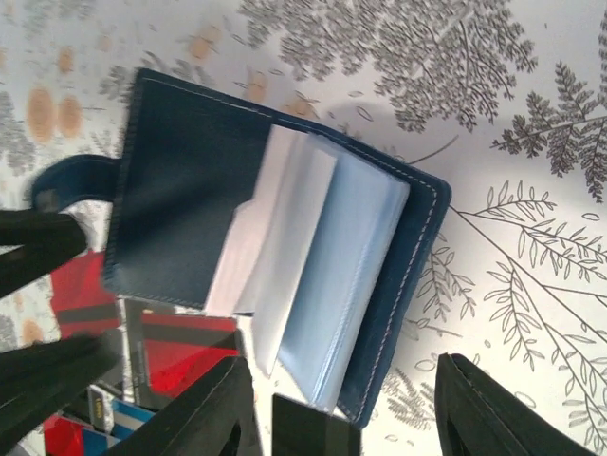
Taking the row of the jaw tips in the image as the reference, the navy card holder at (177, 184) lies above it.
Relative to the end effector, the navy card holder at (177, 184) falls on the left.
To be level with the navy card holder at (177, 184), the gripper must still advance 9.2 cm.
